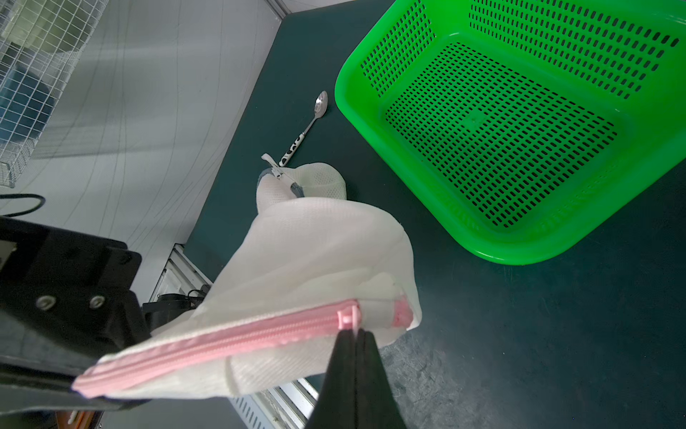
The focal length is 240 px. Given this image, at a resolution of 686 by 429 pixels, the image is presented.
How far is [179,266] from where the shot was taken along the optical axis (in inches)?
25.51

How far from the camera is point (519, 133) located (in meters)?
0.327

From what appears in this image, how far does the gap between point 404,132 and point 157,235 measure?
692 mm

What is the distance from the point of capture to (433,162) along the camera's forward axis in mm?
374

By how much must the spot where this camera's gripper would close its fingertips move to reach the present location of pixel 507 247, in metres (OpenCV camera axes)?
(0.147, -0.016, 0.134)

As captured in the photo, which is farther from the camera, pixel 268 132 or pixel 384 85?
pixel 268 132

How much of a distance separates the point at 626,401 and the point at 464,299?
6.15 inches

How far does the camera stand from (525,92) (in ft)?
1.104

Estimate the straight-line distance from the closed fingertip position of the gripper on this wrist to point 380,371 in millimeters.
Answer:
24

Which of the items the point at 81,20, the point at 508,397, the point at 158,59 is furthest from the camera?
the point at 158,59

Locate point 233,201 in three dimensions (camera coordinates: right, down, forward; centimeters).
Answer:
(-29.9, -1.8, 61.1)

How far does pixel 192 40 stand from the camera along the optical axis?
0.588m

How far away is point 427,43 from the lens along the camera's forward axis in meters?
0.415

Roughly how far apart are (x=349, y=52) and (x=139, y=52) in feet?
1.506

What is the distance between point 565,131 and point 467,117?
119 mm

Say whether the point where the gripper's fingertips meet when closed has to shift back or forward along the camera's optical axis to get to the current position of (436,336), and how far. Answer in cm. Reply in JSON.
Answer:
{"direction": "forward", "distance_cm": 22.3}

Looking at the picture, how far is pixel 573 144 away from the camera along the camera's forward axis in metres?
0.300

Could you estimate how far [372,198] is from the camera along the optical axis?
418mm

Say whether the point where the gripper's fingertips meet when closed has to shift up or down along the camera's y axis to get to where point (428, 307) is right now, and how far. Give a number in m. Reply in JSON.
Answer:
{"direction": "down", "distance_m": 0.076}

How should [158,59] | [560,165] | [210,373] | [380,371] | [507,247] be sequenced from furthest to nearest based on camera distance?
[158,59], [560,165], [507,247], [210,373], [380,371]

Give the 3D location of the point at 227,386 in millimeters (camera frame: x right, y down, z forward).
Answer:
(-52, 69, 100)

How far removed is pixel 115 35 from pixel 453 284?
2.530 feet

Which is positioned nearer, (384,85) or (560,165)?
(560,165)

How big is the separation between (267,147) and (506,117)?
50.2 cm

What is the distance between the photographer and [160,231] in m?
0.658

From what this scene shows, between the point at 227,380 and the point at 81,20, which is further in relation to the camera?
the point at 81,20

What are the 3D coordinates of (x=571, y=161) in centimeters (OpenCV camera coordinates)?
(26.7, -5.3, 29.2)
